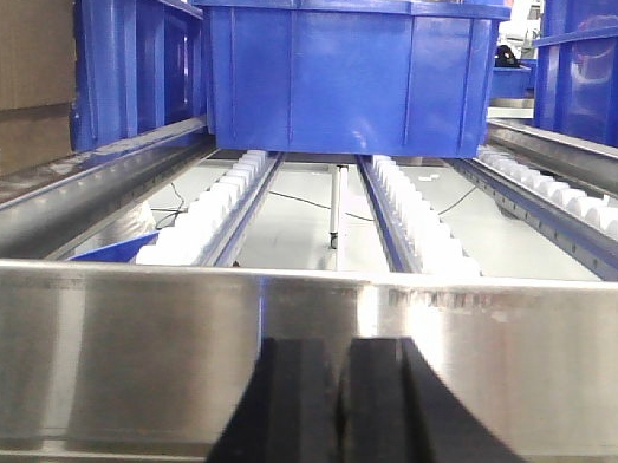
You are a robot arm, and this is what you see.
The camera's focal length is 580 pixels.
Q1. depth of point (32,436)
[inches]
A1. 8.9 in from the camera.

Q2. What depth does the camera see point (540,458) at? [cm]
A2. It's about 22.2 cm away.

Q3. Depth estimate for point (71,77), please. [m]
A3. I'd say 0.549 m.

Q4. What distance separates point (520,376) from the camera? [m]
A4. It's roughly 0.219 m from the lens.

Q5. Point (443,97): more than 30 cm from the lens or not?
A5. Yes.

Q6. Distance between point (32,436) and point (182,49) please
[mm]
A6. roughly 599 mm

